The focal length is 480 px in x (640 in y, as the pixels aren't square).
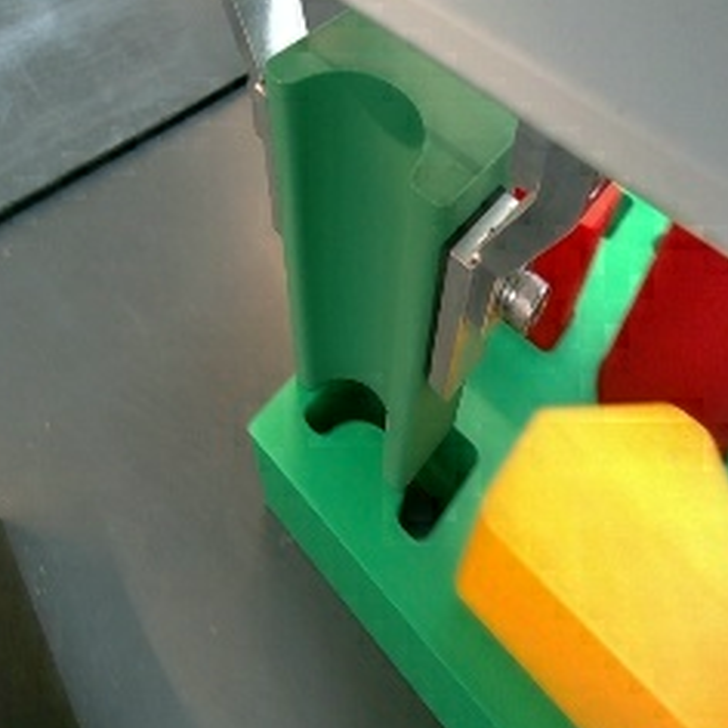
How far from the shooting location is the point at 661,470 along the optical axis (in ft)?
0.41

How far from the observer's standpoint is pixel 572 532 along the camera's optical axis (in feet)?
0.39

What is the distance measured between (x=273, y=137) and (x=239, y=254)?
176mm

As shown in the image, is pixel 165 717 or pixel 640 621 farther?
pixel 165 717

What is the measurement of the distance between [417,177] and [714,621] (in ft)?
0.33

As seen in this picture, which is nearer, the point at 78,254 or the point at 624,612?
the point at 624,612

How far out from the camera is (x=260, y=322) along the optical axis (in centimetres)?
28.2

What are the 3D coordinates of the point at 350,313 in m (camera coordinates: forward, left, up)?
(0.173, 0.005, 0.014)

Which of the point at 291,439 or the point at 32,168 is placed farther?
the point at 32,168

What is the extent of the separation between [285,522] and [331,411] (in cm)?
4.5

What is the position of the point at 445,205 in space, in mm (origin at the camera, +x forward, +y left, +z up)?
(110, -18, 27)

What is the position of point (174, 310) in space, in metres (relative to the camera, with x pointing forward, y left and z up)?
(0.286, 0.114, 0.024)

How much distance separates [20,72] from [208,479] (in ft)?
0.88

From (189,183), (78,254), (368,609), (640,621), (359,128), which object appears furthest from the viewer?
(189,183)

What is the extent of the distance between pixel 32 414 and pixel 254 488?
12.8cm

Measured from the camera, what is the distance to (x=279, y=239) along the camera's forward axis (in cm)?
31.7

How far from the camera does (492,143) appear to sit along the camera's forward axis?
0.12m

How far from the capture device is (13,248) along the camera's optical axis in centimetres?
31.0

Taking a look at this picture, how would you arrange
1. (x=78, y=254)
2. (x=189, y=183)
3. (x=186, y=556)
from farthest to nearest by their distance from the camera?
(x=189, y=183)
(x=78, y=254)
(x=186, y=556)

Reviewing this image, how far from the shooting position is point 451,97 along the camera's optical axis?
0.13m

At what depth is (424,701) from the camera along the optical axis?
0.611 ft

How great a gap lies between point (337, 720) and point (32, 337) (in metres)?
0.23

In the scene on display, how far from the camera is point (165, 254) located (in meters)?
0.31
